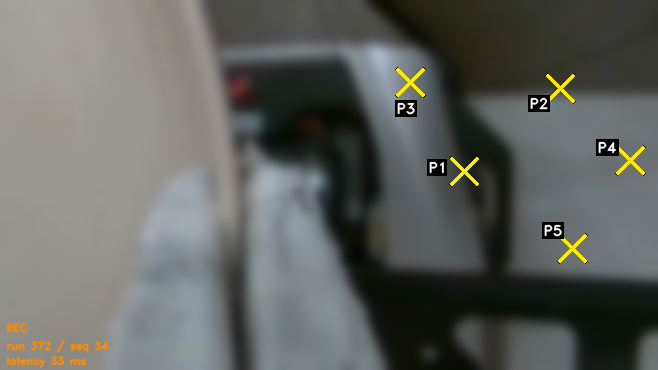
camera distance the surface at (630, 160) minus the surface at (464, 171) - 147mm
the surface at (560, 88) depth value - 1079mm
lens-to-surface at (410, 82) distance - 886mm
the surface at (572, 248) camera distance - 1132mm
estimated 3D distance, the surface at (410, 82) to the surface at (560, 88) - 287mm
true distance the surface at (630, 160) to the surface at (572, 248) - 143mm
